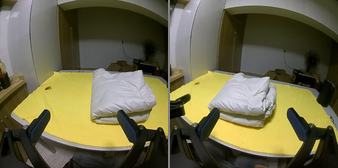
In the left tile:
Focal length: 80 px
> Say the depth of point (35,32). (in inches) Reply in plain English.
In this image, the depth of point (35,32) is roughly 17.8 inches.
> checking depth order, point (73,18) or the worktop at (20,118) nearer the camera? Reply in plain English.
Out of point (73,18) and the worktop at (20,118), closest to the camera is the worktop at (20,118).
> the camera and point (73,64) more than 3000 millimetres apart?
No
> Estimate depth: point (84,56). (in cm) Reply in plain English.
Along the camera's viewing axis, point (84,56) is 224.4 centimetres out.
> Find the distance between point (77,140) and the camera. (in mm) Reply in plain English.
Seen from the camera, point (77,140) lies at a depth of 244 millimetres.
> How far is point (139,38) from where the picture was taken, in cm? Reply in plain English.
The range from the camera to point (139,38) is 155.6 centimetres.
